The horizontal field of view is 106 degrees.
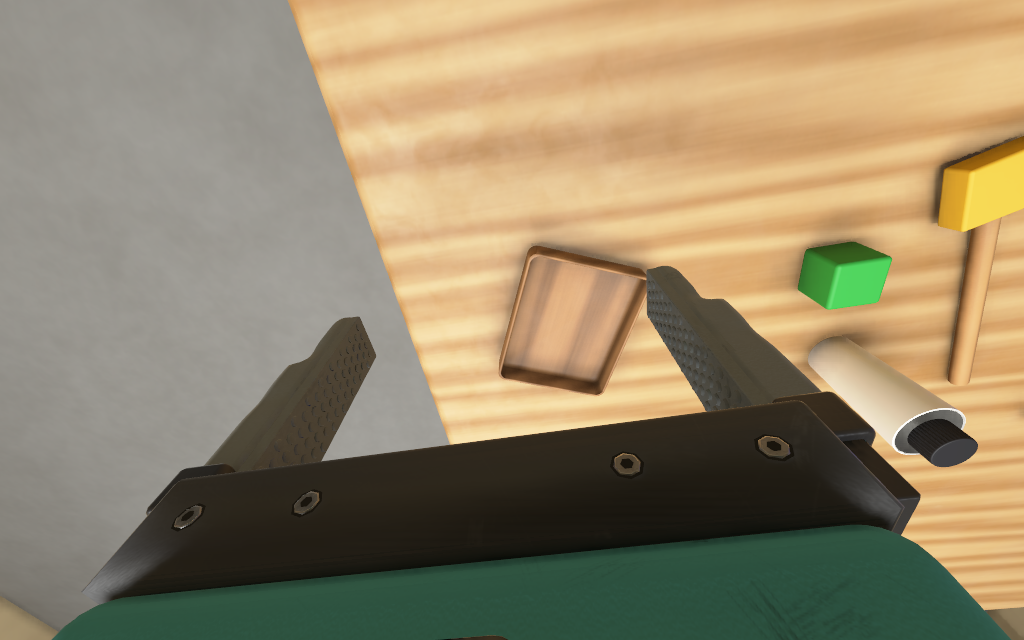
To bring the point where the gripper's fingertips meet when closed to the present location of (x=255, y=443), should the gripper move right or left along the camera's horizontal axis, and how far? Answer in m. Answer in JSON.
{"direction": "left", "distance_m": 0.060}

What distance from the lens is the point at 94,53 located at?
937mm

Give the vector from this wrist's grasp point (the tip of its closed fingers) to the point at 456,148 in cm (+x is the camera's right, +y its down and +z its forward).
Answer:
(-4.8, -15.7, 20.7)

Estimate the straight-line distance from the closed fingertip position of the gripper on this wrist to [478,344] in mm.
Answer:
318

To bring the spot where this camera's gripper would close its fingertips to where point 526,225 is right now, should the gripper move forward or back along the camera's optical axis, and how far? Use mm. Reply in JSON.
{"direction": "forward", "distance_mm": 242}

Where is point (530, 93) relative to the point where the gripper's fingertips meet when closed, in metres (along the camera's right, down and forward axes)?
(0.020, -0.196, 0.185)

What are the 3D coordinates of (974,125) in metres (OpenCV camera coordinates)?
(0.417, -0.175, 0.349)

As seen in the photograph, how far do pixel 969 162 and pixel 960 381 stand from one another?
0.930ft

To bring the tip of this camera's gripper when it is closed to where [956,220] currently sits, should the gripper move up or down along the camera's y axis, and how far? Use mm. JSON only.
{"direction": "up", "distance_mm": 92}

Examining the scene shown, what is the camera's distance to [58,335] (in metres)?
1.336

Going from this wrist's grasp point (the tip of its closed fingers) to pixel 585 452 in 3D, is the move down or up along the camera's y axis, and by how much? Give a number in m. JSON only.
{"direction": "down", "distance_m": 0.023}

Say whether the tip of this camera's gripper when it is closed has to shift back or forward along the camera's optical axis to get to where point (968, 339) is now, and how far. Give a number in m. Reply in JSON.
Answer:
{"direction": "forward", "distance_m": 0.289}

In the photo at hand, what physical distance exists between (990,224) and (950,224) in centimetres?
4.5

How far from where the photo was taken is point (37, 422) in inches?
60.58

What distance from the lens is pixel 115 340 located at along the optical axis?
134.6cm

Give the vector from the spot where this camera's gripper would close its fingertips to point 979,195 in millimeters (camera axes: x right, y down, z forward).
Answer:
(424, -110, 195)

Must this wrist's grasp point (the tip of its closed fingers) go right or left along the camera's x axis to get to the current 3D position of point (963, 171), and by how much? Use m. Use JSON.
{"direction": "right", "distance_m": 0.405}

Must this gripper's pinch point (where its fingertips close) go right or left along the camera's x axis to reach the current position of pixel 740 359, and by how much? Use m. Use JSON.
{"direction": "right", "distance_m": 0.057}

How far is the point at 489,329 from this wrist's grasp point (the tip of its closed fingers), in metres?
0.305
